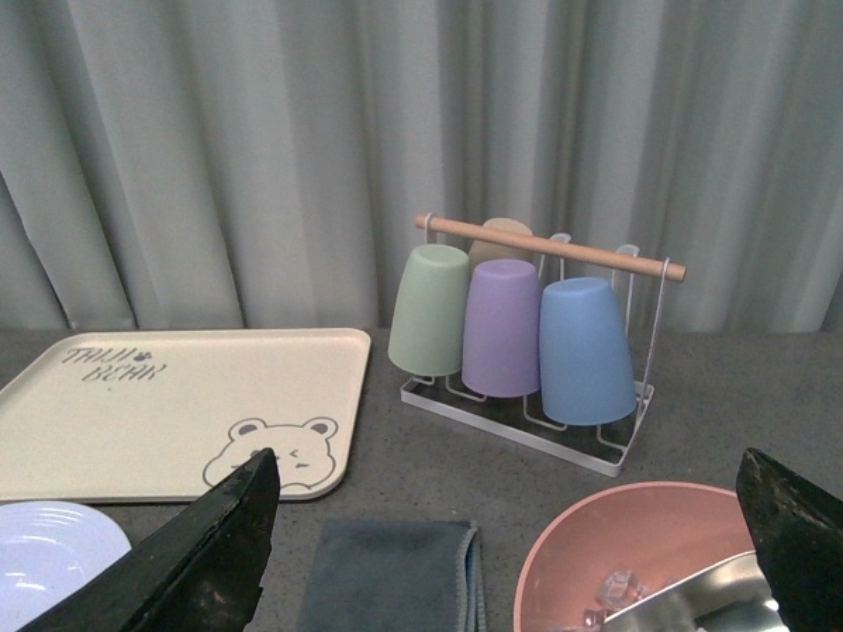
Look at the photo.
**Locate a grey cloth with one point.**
387,591

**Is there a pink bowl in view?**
yep

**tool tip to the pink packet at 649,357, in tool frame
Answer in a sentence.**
I'd need a view that shows the pink packet, and this one doesn't.

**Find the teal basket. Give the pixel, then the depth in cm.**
I don't see a teal basket.

